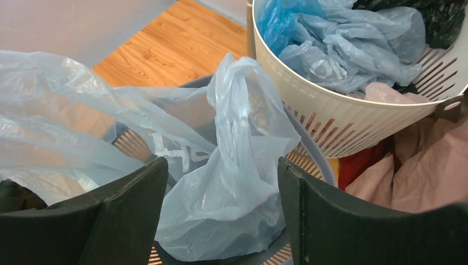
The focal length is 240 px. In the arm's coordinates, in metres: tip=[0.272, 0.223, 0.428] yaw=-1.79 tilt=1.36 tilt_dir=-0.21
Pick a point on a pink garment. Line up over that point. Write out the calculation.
Pink garment: at (429, 181)
Going straight down, the gripper lands at: (237, 229)
Error right in the image ≈ 0.299 m
Error up in the image ≈ 0.049 m
Image right, in the arm's axes = (cos(yaw), sin(yaw)) = (cos(-1.79), sin(-1.79)) = (-0.217, -0.976)
Image up, in the arm's axes = (-sin(yaw), cos(yaw)) = (0.976, -0.217)
Move = error right · image right + error up · image up = 0.299 · (-0.217, -0.976) + 0.049 · (0.976, -0.217) = (-0.017, -0.302) m
Target = tip + move = (0.272, 0.223) + (-0.017, -0.302) = (0.255, -0.079) m
Length of the move = √((-0.017)² + (-0.302)²) = 0.302 m
Lined up before the move (within 0.02 m)? 0.302 ≥ 0.02, so no
